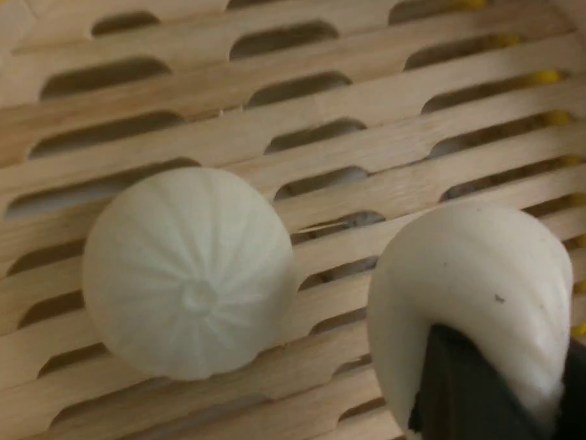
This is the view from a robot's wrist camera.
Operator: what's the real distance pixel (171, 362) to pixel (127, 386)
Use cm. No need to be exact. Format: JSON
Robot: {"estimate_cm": 3}
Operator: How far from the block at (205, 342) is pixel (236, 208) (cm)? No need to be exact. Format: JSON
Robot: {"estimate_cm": null}
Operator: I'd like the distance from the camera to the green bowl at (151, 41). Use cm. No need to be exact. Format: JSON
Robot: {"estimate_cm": null}
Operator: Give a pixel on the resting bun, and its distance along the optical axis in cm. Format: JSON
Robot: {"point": [189, 271], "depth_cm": 12}
